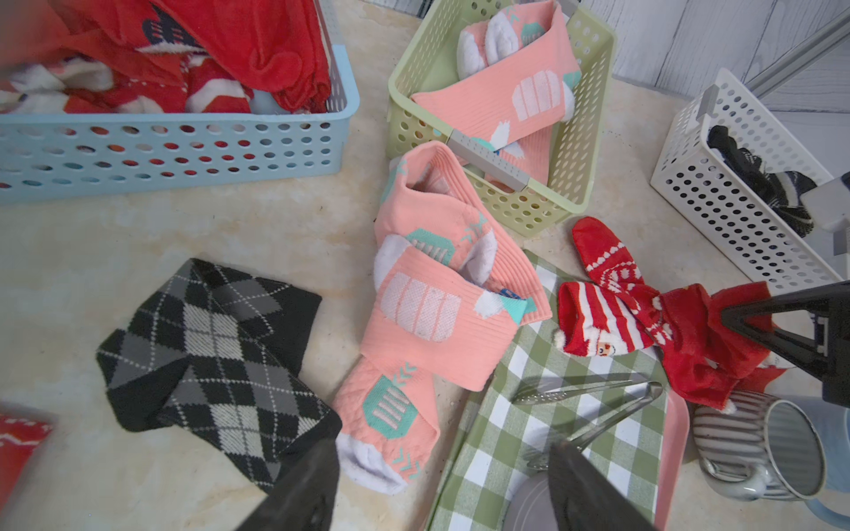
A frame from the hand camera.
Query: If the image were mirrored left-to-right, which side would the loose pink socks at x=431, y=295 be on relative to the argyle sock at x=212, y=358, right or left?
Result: left
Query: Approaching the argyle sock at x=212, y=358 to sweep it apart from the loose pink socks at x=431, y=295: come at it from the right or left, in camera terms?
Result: right
